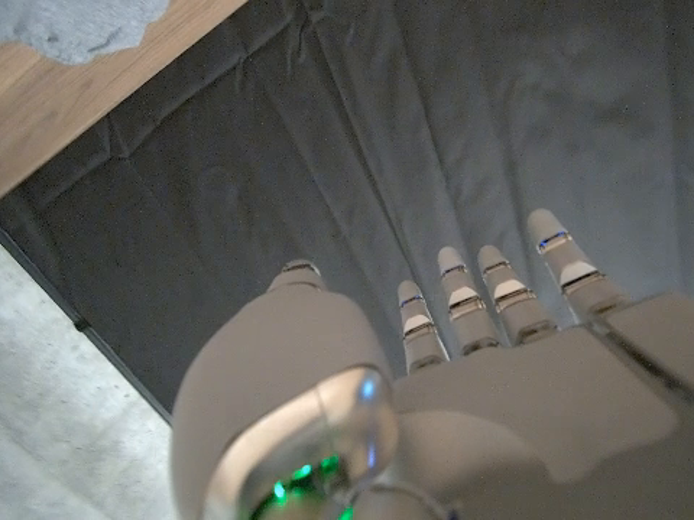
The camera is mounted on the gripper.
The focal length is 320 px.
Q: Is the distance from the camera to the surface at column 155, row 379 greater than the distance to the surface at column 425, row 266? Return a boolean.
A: true
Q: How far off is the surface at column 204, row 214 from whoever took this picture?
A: around 599mm
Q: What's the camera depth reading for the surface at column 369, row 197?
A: around 506mm
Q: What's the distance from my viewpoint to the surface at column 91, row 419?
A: around 857mm
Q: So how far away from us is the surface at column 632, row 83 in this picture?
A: around 367mm
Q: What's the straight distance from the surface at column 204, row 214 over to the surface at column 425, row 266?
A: around 392mm
